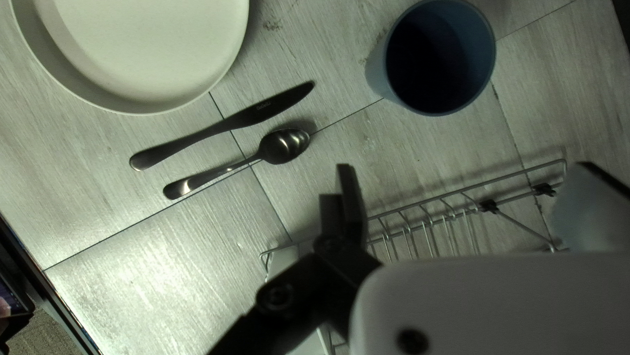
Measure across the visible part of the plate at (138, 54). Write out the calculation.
True size ~ 21.7 cm
Opposite edges: (36, 57), (235, 57)
Size in pixels = 235 - 36 = 199 px
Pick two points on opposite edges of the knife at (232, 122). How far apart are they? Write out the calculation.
True size ~ 23.8 cm
Opposite edges: (131, 165), (310, 91)
Size in pixels = sqrt((310 - 131)**2 + (165 - 91)**2) = 194 px
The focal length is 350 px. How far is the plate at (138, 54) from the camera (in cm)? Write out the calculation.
Depth = focal length * true size / size in pixels = 350 * 21.7 / 199 = 38.2 cm
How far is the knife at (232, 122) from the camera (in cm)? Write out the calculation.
Depth = focal length * true size / size in pixels = 350 * 23.8 / 194 = 42.9 cm
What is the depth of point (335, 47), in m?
0.412
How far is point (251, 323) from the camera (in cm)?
9.5
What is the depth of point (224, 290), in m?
0.472
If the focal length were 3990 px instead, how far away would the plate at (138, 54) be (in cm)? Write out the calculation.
Depth = focal length * true size / size in pixels = 3990 * 21.7 / 199 = 435.1 cm
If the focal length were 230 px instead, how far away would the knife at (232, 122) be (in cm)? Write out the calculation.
Depth = focal length * true size / size in pixels = 230 * 23.8 / 194 = 28.2 cm
